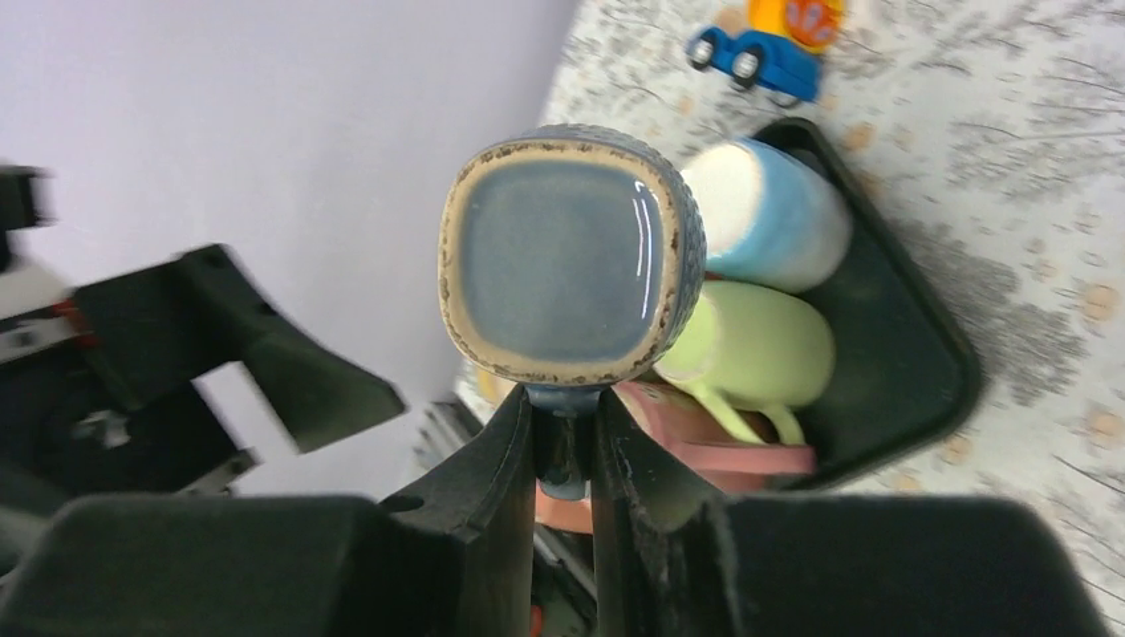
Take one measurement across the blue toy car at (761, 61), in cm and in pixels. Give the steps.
True size ≈ 9.6 cm
Opposite edges: (687, 49), (819, 72)
Apparent size = √((819 − 687)² + (72 − 49)²) = 134 px
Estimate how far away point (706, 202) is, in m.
0.35
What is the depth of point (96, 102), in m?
0.51
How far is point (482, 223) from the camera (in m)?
0.10
